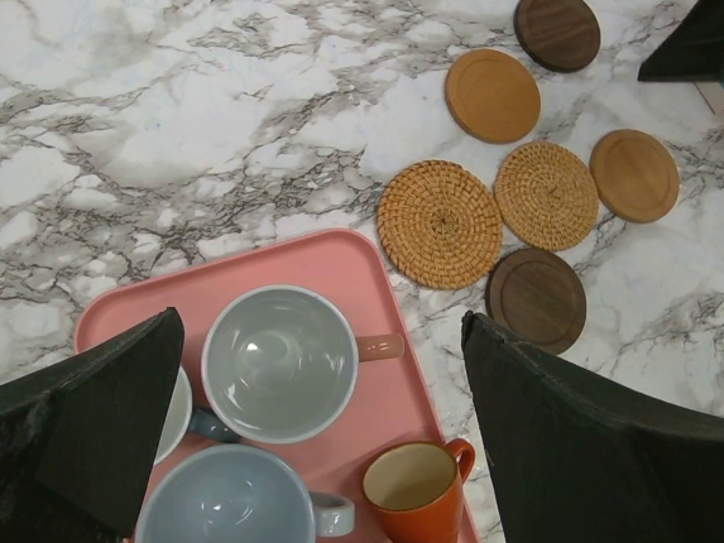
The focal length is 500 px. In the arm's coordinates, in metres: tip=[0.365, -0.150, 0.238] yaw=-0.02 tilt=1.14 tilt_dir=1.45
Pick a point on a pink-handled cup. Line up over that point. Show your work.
Pink-handled cup: pixel (281, 356)
Where the gripper would land: (273, 361)
Gap right in the picture ≈ 0.005 m
Gap up in the picture ≈ 0.002 m
Picture right, in the arm's axes = (cos(yaw), sin(yaw)) = (cos(-0.02), sin(-0.02)) = (1.000, -0.020)
Picture up, in the arm's axes = (-sin(yaw), cos(yaw)) = (0.020, 1.000)
Move = gap right × picture right + gap up × picture up = 0.005 × (1.000, -0.020) + 0.002 × (0.020, 1.000) = (0.005, 0.002) m
New position = tip + move = (0.365, -0.150) + (0.005, 0.002) = (0.370, -0.148) m
Distance to move = √(0.005² + 0.002²) = 0.005 m
Lined up before moving (within 0.02 m)? 0.005 < 0.02, so yes
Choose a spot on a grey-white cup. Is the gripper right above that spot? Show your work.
Grey-white cup: pixel (233, 503)
Where the gripper would land: (273, 361)
Gap right in the picture ≈ -0.021 m
Gap up in the picture ≈ -0.084 m
Picture right, in the arm's axes = (cos(yaw), sin(yaw)) = (cos(-0.02), sin(-0.02)) = (1.000, -0.020)
Picture up, in the arm's axes = (-sin(yaw), cos(yaw)) = (0.020, 1.000)
Move = gap right × picture right + gap up × picture up = -0.021 × (1.000, -0.020) + (-0.084) × (0.020, 1.000) = (-0.023, -0.084) m
New position = tip + move = (0.365, -0.150) + (-0.023, -0.084) = (0.342, -0.234) m
Distance to move = √((-0.023)² + (-0.084)²) = 0.087 m
Lined up (within 0.02 m)? 0.087 ≥ 0.02, so no
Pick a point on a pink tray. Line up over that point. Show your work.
Pink tray: pixel (336, 263)
Where the gripper would land: (273, 361)
Gap right in the picture ≈ 0.049 m
Gap up in the picture ≈ 0.075 m
Picture right, in the arm's axes = (cos(yaw), sin(yaw)) = (cos(-0.02), sin(-0.02)) = (1.000, -0.020)
Picture up, in the arm's axes = (-sin(yaw), cos(yaw)) = (0.020, 1.000)
Move = gap right × picture right + gap up × picture up = 0.049 × (1.000, -0.020) + 0.075 × (0.020, 1.000) = (0.051, 0.074) m
New position = tip + move = (0.365, -0.150) + (0.051, 0.074) = (0.416, -0.076) m
Distance to move = √(0.051² + 0.074²) = 0.090 m
Lined up before moving (within 0.02 m)? 0.090 ≥ 0.02, so no
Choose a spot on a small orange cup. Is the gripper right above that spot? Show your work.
Small orange cup: pixel (412, 483)
Where the gripper would land: (273, 361)
Gap right in the picture ≈ 0.095 m
Gap up in the picture ≈ -0.079 m
Picture right, in the arm's axes = (cos(yaw), sin(yaw)) = (cos(-0.02), sin(-0.02)) = (1.000, -0.020)
Picture up, in the arm's axes = (-sin(yaw), cos(yaw)) = (0.020, 1.000)
Move = gap right × picture right + gap up × picture up = 0.095 × (1.000, -0.020) + (-0.079) × (0.020, 1.000) = (0.093, -0.081) m
New position = tip + move = (0.365, -0.150) + (0.093, -0.081) = (0.458, -0.231) m
Distance to move = √(0.093² + (-0.081)²) = 0.123 m
Lined up (within 0.02 m)? 0.123 ≥ 0.02, so no
